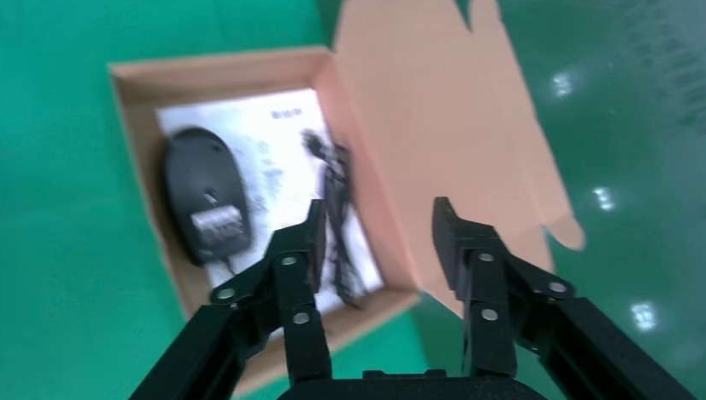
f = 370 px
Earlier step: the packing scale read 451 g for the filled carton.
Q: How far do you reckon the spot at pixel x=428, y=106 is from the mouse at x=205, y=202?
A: About 21.2 cm, straight-line.
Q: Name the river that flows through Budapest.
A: The Danube
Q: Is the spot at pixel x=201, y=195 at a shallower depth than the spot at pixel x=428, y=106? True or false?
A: true
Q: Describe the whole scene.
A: An open cardboard box sits on a green surface, with its lid folded out to the right. Inside are a dark computer mouse, a bundled black cord and a white printed sheet. Two black gripper fingers reach in from the bottom of the view.
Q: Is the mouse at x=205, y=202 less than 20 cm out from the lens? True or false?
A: false
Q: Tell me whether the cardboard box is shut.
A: No, the cardboard box is open.
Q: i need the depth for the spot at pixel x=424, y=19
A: It's about 36.0 cm away.
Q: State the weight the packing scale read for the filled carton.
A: The packing scale read 451 g.
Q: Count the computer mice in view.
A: There is one computer mouse.
